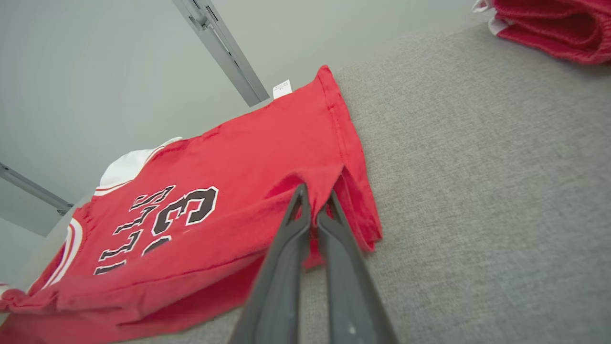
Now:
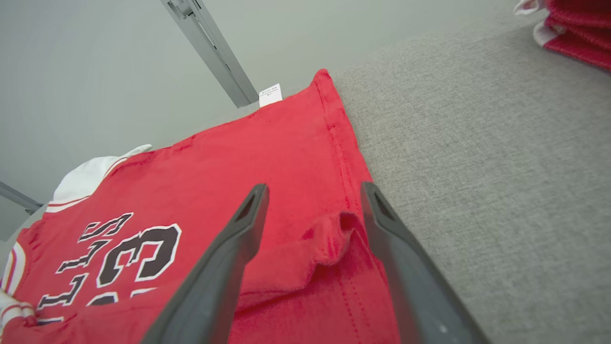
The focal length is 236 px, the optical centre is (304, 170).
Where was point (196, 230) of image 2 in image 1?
[230, 188]
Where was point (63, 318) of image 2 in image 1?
[125, 261]
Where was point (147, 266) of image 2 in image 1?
[193, 215]
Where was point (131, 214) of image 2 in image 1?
[173, 186]
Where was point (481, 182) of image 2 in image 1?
[436, 133]
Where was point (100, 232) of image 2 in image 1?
[149, 201]
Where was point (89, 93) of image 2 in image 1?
[118, 99]
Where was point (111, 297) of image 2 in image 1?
[166, 238]
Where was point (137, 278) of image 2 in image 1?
[187, 223]
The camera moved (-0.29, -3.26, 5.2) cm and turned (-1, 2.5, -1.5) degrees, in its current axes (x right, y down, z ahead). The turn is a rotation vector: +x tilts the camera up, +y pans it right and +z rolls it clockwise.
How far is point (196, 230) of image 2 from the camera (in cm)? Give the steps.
In image 1: (230, 188)
Lens distortion: small
Corrected for the turn = (230, 188) rotated by (1, -2.5, 1.5) degrees = (218, 182)
Disparity in y = 182 − 230 = -48 px
Pixels from centre = 182 − 170 = 12 px
Depth = (focal length × move down − pixels from centre × move ahead) / disparity = (236 × (-3.26) − 12 × 5.2) / (-48) = (-769.36 − 62.4) / (-48) = -831.76 / (-48) = 17.3 cm
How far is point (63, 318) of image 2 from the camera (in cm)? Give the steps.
In image 1: (125, 261)
Lens distortion: too large to triangulate
Estimated depth ≈ 16.6 cm
